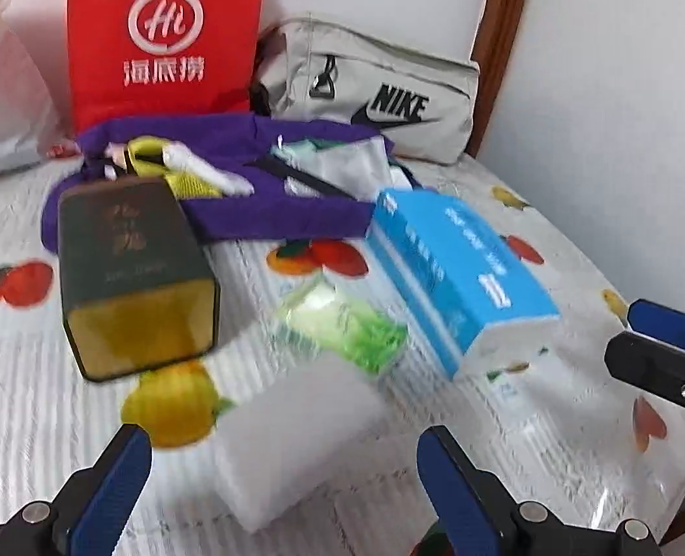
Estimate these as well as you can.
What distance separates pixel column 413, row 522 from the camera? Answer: Relative to the camera, pixel column 413, row 522 sits at a depth of 17.5 cm.
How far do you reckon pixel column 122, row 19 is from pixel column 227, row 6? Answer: Between pixel column 122, row 19 and pixel column 227, row 6, the distance is 12.1 cm.
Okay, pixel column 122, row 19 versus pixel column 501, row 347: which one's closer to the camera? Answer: Between pixel column 122, row 19 and pixel column 501, row 347, the one that comes first in depth is pixel column 501, row 347.
